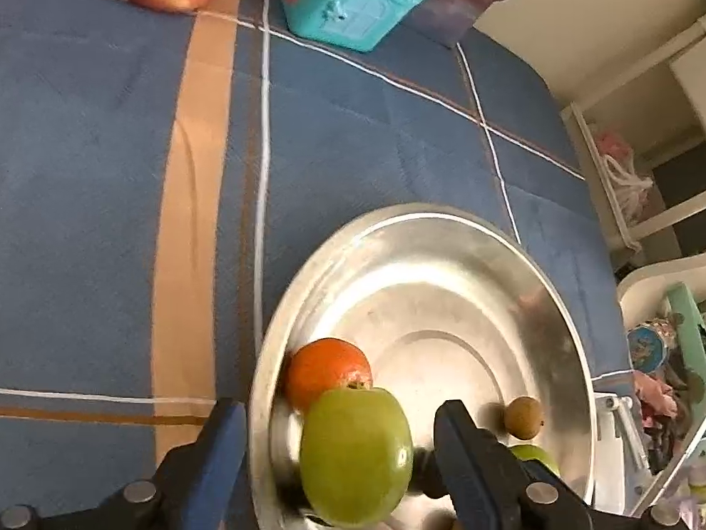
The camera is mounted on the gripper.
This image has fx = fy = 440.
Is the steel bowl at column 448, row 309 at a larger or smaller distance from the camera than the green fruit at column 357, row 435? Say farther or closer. farther
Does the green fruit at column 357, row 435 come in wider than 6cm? no
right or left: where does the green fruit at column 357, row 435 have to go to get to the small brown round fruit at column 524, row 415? right
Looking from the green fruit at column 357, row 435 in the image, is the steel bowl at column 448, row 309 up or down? up
